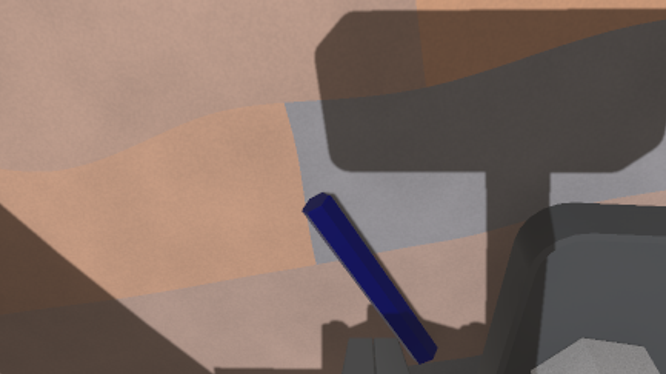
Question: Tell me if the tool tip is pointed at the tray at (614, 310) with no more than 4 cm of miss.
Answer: No.

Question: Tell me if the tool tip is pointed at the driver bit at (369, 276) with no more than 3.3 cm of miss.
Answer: Yes.

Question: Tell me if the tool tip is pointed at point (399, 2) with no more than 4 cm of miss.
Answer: No.

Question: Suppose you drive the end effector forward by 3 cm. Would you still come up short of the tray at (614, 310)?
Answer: No.

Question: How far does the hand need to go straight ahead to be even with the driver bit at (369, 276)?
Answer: Still 1.7 cm.

